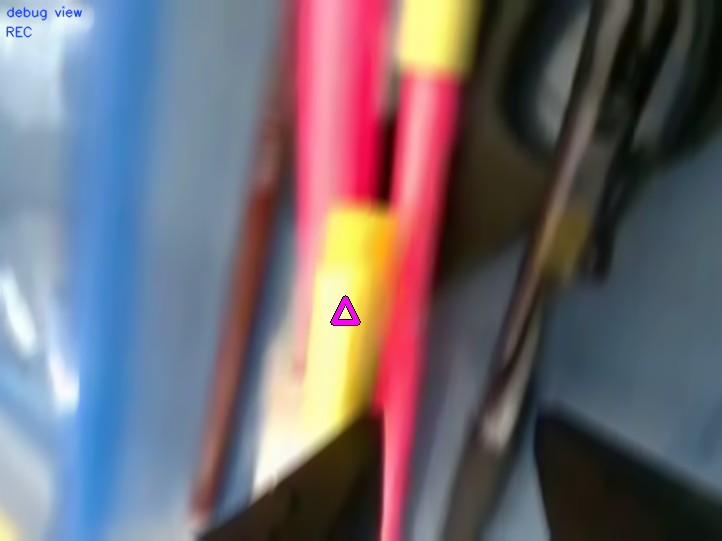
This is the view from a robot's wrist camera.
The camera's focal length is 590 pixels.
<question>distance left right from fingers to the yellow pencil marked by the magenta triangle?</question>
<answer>Left: 2 cm.</answer>
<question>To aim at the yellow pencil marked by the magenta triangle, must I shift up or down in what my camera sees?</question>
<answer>Up.</answer>
